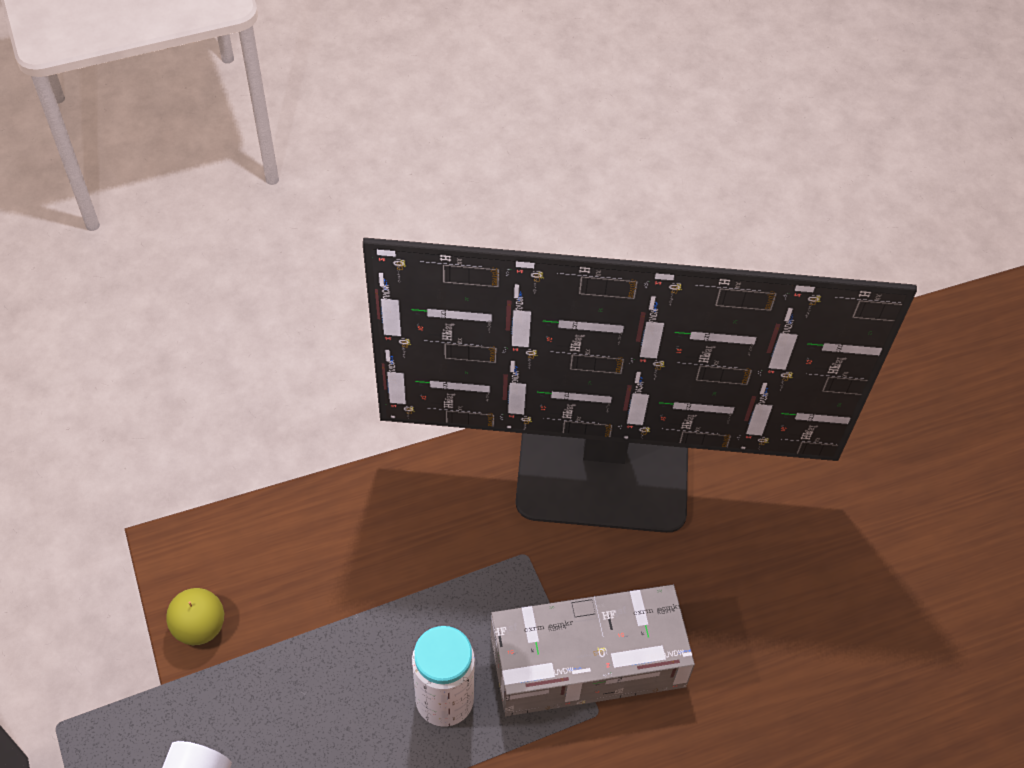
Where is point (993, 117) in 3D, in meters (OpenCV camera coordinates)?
(1.077, -0.596, 3.057)

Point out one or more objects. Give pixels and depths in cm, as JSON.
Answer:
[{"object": "jar", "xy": [443, 676], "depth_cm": 147.3}, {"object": "monitor", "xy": [622, 366], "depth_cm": 157.6}]

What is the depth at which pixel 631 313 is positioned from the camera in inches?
58.60

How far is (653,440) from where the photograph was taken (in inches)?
67.24

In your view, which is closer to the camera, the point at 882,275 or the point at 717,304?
the point at 717,304

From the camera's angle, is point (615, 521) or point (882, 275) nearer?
point (615, 521)

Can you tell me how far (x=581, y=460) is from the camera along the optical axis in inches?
70.24

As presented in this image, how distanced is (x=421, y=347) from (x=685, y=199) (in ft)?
4.74

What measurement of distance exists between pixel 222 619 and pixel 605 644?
0.46 metres

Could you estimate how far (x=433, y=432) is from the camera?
2.57 meters

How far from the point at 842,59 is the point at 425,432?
1372 millimetres

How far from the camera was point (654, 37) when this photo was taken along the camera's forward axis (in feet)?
10.38

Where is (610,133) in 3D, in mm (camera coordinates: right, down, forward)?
(216, -549, 2996)

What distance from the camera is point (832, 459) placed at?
171.0cm

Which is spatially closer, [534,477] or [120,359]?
[534,477]

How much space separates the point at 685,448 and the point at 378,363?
441 millimetres

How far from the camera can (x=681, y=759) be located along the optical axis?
1.58m

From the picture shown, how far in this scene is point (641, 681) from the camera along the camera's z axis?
1.58 m
